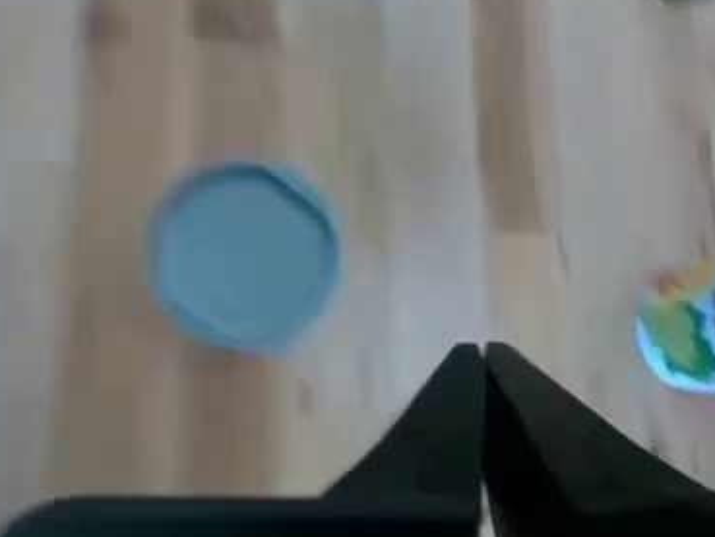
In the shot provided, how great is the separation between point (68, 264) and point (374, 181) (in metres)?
0.129

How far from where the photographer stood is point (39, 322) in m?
0.251

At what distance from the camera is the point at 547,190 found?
29.5cm

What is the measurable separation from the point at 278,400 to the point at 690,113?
0.256 m

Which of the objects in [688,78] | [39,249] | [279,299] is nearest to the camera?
[279,299]

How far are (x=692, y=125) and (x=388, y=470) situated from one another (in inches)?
12.70

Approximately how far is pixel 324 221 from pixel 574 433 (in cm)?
15.9

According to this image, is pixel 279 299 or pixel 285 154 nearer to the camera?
pixel 279 299

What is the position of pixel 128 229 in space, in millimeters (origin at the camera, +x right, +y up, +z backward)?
(-91, 16, -262)

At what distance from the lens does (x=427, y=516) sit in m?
0.034

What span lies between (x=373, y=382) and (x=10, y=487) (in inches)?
5.43

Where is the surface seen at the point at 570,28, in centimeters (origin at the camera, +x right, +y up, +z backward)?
(11.1, 12.5, -31.5)

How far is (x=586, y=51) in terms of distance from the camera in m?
0.313

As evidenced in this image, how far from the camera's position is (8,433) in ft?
0.793

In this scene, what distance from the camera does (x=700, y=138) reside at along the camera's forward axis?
31.4cm

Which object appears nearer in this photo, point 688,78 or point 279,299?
point 279,299

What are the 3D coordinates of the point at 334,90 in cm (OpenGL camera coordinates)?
(-1.0, 8.1, -28.8)

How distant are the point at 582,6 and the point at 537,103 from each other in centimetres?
6.5

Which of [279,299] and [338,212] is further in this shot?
[338,212]

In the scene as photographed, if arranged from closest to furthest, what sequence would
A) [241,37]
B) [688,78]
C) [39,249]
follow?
[39,249] → [241,37] → [688,78]

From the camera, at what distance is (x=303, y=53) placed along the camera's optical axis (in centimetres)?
28.9

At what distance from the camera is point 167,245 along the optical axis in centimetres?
21.0

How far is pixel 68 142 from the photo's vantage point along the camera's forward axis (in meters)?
0.266
